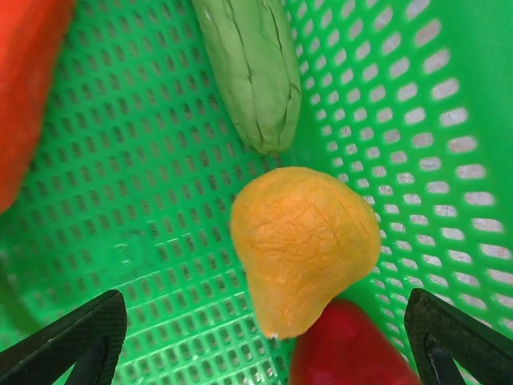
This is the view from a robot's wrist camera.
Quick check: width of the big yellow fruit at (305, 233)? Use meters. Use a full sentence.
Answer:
Side to side, the width of the big yellow fruit at (305, 233) is about 0.049 m.
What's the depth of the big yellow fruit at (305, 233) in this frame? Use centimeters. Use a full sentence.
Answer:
The distance between the lens and the big yellow fruit at (305, 233) is 9.9 cm.
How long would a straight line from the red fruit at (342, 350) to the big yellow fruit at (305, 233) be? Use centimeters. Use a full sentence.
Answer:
The red fruit at (342, 350) and the big yellow fruit at (305, 233) sit about 6.1 cm from each other.
